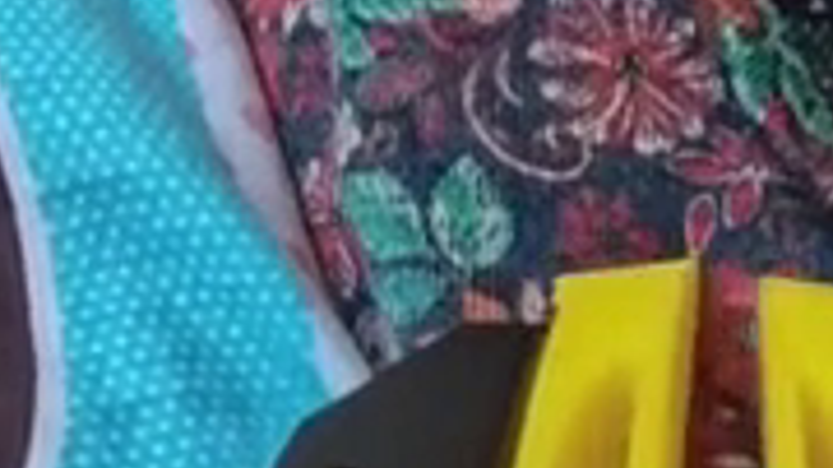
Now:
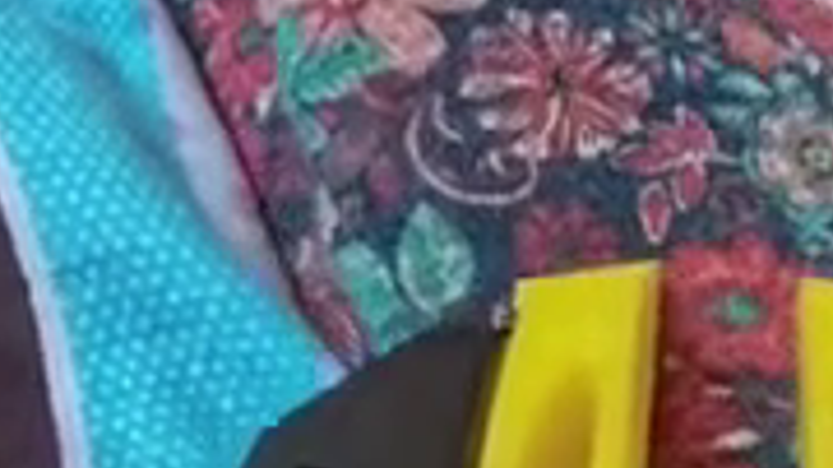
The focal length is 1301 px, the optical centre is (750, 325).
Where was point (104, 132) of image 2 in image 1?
[100, 56]
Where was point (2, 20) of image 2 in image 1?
out of view
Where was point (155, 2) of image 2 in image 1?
out of view
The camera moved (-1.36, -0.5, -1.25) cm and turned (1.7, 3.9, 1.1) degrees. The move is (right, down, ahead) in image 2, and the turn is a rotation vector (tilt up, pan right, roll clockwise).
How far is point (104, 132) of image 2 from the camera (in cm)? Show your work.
Same point in image 1: (100, 56)
Lens distortion: too large to triangulate
Depth ≈ 21.2 cm
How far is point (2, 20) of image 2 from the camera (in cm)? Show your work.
Same point in image 1: out of view, so can't triangulate
Depth ≈ 21.4 cm
